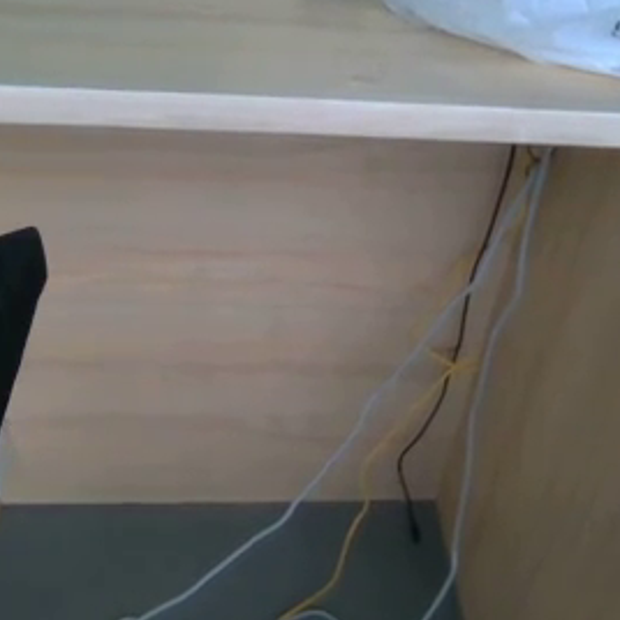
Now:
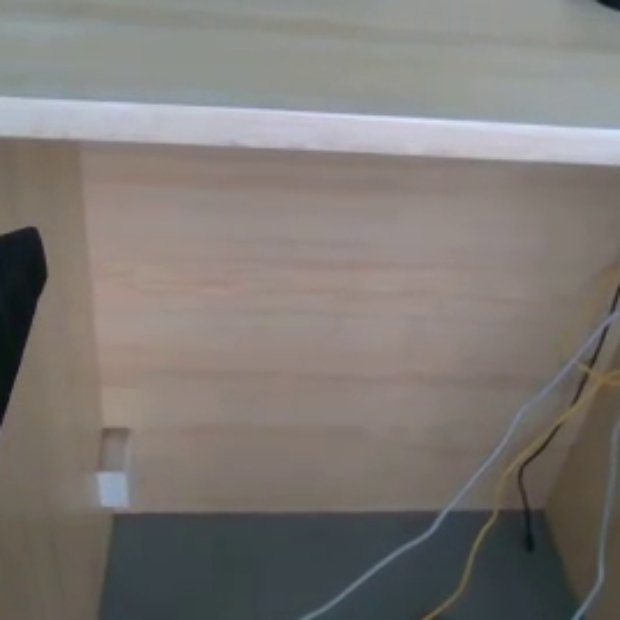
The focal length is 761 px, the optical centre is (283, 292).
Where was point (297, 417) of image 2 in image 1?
[169, 405]
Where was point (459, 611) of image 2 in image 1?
[331, 600]
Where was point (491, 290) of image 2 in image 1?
[345, 277]
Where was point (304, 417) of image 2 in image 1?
[176, 405]
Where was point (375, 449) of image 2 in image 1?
[254, 439]
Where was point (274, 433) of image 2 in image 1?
[149, 422]
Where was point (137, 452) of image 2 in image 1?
[15, 439]
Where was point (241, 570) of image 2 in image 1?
[120, 557]
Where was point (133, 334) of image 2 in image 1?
out of view
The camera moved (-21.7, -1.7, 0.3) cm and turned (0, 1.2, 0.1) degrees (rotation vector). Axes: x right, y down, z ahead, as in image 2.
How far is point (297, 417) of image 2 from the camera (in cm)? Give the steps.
Match in image 1: (169, 405)
Lens distortion: small
Corrected for the turn = (169, 405) rotated by (0, -1.2, -0.1) degrees = (153, 406)
Shift in x = 153 - 297 = -144 px
Pixels from centre = 153 - 283 = -130 px
Depth = (focal length * move right - pixels from centre * move ahead) / shift = (761 * (-21.7) - (-130) * 0.3) / (-144) = (-16513.7 - (-39)) / (-144) = -16474.7 / (-144) = 114.4 cm
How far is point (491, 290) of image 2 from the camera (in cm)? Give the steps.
Match in image 1: (345, 277)
Lens distortion: small
Corrected for the turn = (345, 277) rotated by (0, -1.2, -0.1) degrees = (329, 277)
Shift in x = 329 - 491 = -162 px
Pixels from centre = 329 - 283 = 46 px
Depth = (focal length * move right - pixels from centre * move ahead) / shift = (761 * (-21.7) - 46 * 0.3) / (-162) = (-16513.7 - 13.8) / (-162) = -16527.5 / (-162) = 102.0 cm
